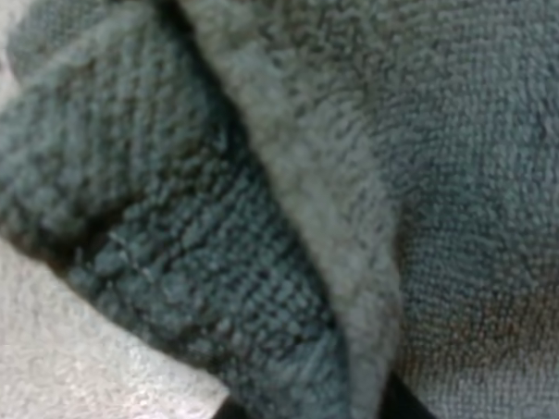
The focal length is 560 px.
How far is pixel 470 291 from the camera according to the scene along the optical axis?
111 millimetres

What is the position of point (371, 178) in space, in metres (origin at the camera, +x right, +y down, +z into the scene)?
(0.017, -0.006, 0.103)

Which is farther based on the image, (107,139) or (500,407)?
(500,407)

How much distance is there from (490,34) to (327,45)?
2.8cm

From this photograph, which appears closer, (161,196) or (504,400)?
(161,196)

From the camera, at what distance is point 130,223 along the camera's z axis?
3.50 inches

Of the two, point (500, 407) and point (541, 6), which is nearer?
point (541, 6)

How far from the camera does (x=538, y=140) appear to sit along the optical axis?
0.10 metres

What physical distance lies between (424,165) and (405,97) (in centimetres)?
1.3

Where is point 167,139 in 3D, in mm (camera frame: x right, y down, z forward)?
(-18, -11, 91)

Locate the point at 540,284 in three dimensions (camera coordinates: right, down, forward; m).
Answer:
(0.050, 0.014, 0.108)

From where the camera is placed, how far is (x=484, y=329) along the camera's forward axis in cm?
11.3

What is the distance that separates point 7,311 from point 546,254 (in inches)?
5.50

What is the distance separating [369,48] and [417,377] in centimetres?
6.8

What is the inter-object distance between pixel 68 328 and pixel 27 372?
23 millimetres

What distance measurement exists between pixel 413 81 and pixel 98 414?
13.5 cm

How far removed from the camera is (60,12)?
108 mm

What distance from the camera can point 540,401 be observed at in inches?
4.55

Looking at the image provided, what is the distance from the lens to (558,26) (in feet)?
0.32

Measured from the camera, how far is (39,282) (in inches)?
6.11

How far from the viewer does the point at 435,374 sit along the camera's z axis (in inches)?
4.62
